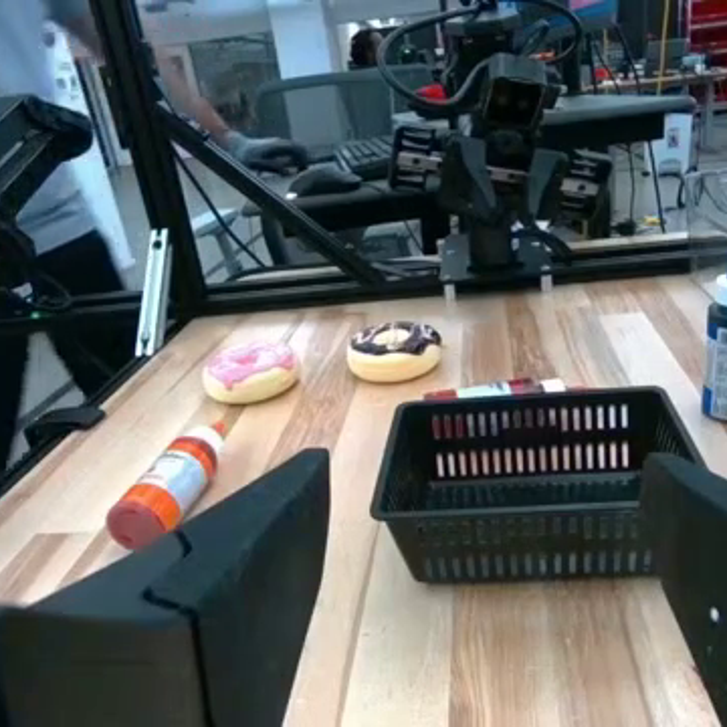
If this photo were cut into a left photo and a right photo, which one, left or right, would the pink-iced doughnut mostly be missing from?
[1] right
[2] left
1
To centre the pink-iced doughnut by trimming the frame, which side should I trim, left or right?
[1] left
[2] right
2
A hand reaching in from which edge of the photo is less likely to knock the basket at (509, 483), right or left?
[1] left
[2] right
1
